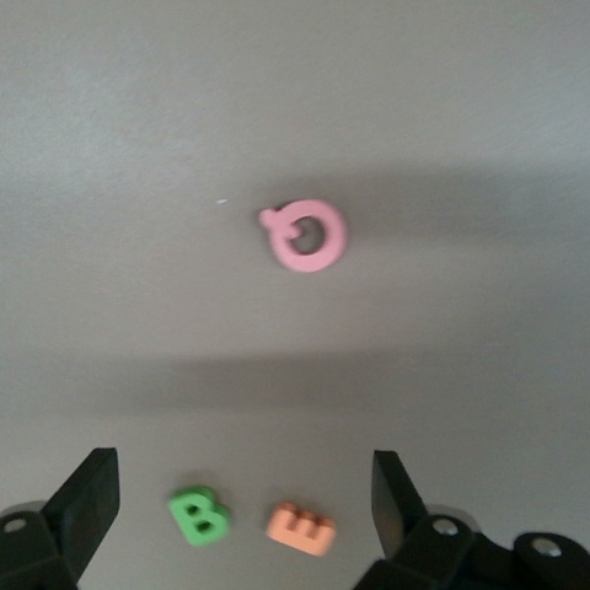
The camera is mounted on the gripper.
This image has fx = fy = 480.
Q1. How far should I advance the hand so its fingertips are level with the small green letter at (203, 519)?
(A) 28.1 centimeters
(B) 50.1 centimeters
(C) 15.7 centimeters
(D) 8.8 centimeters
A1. (D) 8.8 centimeters

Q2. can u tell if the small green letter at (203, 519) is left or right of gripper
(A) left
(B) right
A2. (A) left

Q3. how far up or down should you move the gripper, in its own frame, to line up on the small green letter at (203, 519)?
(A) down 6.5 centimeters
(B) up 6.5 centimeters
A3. (A) down 6.5 centimeters

